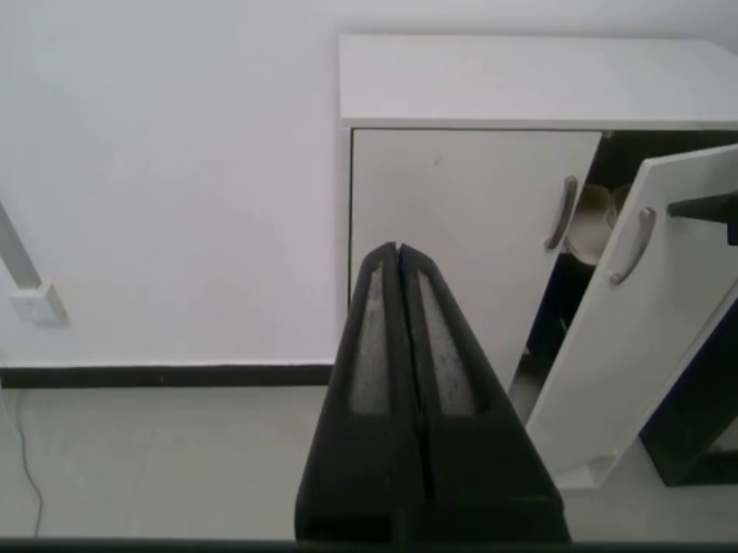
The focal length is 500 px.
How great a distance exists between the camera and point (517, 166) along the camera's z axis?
1.807 ft

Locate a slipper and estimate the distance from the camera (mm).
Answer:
(601,215), 771 mm

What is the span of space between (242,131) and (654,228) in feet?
2.03

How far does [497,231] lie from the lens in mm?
607

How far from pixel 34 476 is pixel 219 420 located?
40.3 cm

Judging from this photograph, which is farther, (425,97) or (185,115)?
(185,115)

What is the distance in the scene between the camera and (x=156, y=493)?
1.06 meters

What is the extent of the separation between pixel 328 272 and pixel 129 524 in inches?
25.96

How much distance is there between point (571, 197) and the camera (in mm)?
578

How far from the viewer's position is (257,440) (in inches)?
45.64

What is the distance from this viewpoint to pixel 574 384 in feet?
2.49

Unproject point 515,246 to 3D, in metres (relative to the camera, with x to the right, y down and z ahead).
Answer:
(0.181, -0.037, 0.628)

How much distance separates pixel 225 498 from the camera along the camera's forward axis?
41.75 inches

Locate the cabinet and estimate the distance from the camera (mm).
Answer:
[541, 77], 608 mm

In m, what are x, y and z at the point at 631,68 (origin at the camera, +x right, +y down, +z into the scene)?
(0.336, -0.268, 0.654)

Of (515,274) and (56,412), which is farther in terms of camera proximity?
(56,412)

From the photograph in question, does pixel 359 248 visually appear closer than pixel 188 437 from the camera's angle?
Yes

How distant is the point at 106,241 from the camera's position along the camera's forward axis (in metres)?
0.96

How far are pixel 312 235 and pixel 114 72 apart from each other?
1.393ft
